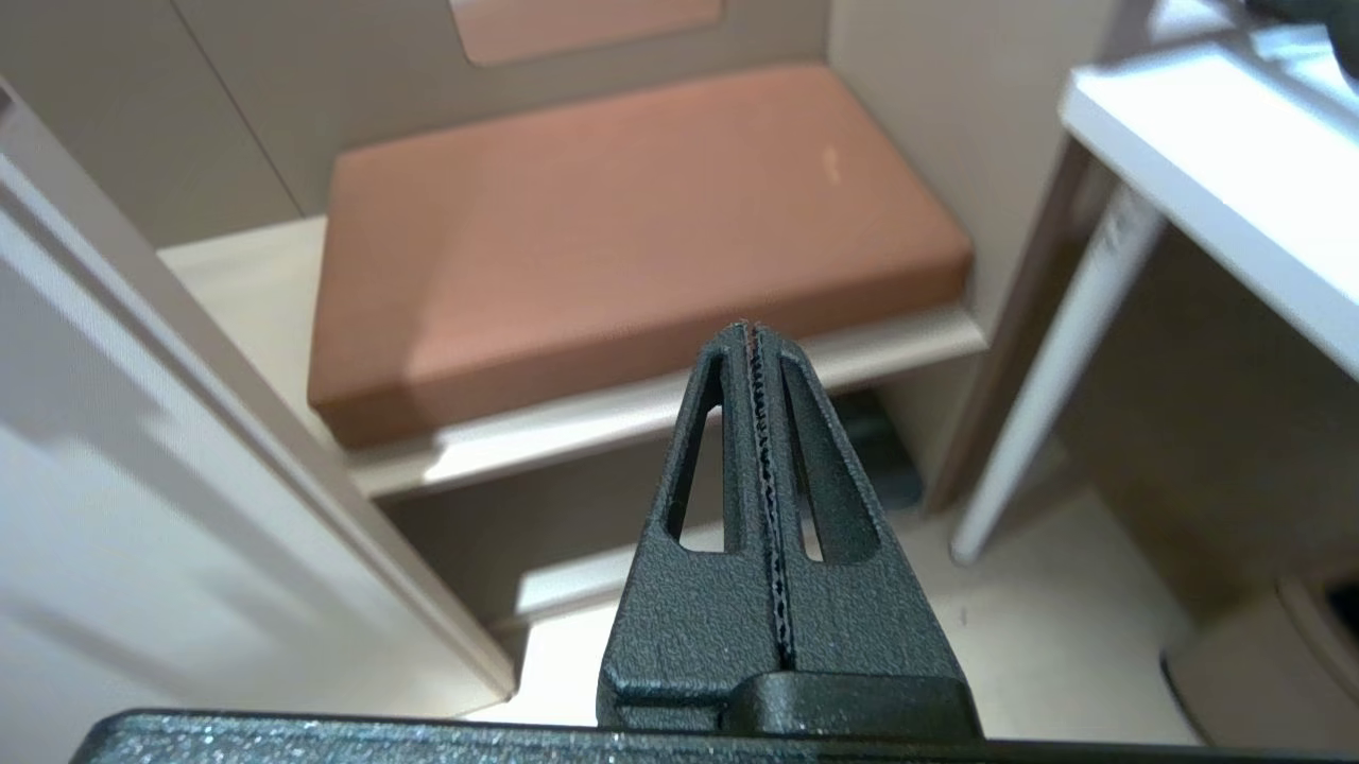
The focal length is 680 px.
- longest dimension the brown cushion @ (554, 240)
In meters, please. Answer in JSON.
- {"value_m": 0.676}
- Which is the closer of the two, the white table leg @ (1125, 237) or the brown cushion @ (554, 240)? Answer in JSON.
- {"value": "white table leg"}
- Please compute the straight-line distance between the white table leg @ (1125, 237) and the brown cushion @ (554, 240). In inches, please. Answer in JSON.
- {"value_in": 21.5}
